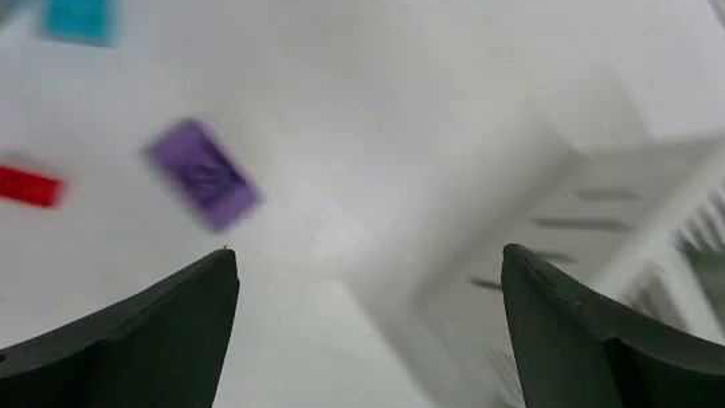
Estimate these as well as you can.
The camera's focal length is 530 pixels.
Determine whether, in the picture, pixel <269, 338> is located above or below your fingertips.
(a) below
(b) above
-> (a)
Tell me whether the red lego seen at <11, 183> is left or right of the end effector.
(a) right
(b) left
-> (b)
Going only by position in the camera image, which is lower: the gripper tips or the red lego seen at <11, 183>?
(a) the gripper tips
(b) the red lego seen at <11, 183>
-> (a)
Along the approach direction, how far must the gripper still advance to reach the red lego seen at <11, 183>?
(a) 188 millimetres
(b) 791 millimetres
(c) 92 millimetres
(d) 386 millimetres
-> (c)
